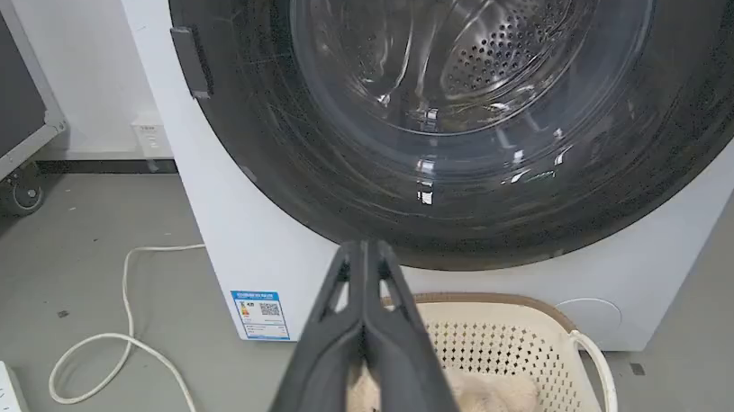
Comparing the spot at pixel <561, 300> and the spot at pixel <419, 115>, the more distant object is the spot at pixel <561, 300>.
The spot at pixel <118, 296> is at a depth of 0.820 m.
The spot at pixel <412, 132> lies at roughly 0.487 m from the camera.
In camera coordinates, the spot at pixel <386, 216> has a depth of 0.461 m.
